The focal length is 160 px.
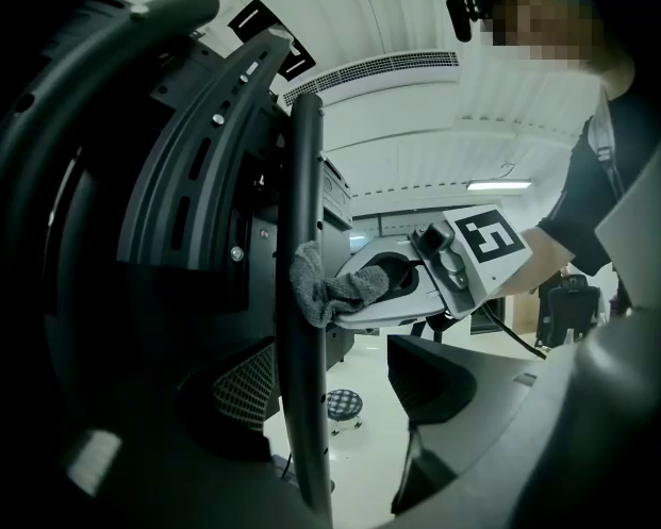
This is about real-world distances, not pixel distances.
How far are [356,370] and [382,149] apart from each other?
9.955 ft

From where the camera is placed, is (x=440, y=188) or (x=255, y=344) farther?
(x=440, y=188)

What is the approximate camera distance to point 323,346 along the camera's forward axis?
15.1 cm

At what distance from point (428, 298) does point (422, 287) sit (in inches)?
0.45

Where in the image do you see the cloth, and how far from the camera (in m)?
(325, 287), 0.126 m

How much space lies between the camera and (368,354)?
7.801ft

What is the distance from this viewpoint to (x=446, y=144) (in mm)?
1564

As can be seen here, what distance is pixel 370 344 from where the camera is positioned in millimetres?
2791

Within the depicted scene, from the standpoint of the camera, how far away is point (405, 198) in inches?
119.73

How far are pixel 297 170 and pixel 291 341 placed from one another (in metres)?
0.176

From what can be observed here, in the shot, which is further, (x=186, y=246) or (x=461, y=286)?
(x=461, y=286)

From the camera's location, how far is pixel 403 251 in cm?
15.7

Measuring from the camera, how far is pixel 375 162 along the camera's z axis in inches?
85.01

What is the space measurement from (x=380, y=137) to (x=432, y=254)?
6.073 ft

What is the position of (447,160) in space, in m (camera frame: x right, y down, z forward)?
(1.804, -1.606, 1.876)

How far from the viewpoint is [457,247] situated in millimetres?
124

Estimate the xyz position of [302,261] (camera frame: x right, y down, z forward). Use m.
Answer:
(-0.024, -0.003, 0.136)

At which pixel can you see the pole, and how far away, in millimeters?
(303, 343), 139 millimeters

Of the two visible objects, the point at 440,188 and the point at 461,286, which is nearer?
the point at 461,286
